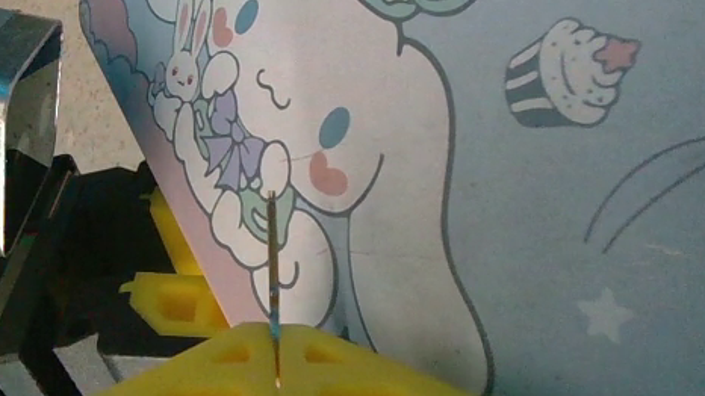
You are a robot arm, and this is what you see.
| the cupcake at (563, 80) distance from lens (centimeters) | 7.6 |
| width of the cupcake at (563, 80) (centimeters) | 1.4 |
